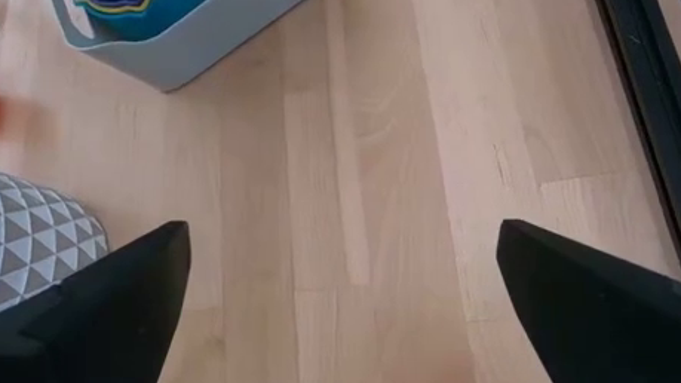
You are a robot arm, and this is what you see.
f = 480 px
How far does the camera sit from point (310,358)? Answer in centimeters. Number only.
Answer: 27.4
How far does the camera sit from point (28,0)? Answer in centimeters. Number only.
Answer: 42.7
How far does the camera sit from point (643,253)? Answer in centimeters. Number only.
Answer: 24.4
How far does the camera sit from point (117,303)? Answer in centimeters. Number only.
Answer: 7.2
